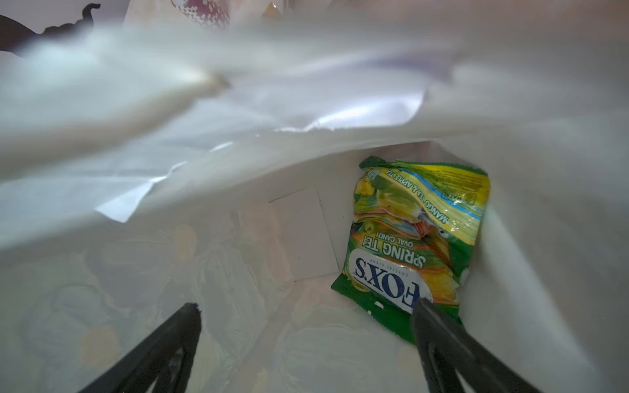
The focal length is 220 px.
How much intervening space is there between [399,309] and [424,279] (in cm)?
3.9

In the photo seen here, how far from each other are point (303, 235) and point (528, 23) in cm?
31.3

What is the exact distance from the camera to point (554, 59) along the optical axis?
0.202m

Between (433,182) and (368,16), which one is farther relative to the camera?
(368,16)

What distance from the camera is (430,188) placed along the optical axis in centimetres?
17.7

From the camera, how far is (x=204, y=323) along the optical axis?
0.159 meters

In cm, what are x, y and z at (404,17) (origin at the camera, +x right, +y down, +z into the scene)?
(10.7, -17.0, 23.6)

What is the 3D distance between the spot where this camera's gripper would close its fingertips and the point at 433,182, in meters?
0.143

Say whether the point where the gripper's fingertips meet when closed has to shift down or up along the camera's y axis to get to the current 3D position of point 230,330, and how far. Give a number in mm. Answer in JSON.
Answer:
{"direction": "down", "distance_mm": 58}

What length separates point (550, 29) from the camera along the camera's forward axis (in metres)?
0.205

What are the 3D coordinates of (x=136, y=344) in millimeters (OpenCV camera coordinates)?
(-90, 79, 118)

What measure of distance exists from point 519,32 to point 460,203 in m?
0.182

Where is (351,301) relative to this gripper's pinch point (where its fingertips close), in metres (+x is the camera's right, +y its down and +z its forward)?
(0.052, 0.070, 0.154)

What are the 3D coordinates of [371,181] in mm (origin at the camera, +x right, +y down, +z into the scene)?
(67, -5, 224)

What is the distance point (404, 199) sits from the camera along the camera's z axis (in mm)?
195

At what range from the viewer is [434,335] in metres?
0.080

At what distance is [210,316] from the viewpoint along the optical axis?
16.6 centimetres

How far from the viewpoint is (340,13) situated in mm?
251

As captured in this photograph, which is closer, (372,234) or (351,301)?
(372,234)

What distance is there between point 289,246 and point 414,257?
0.537 ft

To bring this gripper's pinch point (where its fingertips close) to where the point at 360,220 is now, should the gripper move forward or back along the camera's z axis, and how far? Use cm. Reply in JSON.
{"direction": "forward", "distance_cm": 14.3}

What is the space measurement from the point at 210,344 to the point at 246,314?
1.63 inches

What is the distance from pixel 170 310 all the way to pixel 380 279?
6.97 inches

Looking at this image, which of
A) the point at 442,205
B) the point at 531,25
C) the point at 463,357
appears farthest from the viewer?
the point at 531,25

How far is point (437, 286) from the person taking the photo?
178mm

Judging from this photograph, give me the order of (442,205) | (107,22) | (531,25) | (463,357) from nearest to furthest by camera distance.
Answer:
(463,357)
(442,205)
(531,25)
(107,22)

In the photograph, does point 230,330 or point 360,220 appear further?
point 360,220
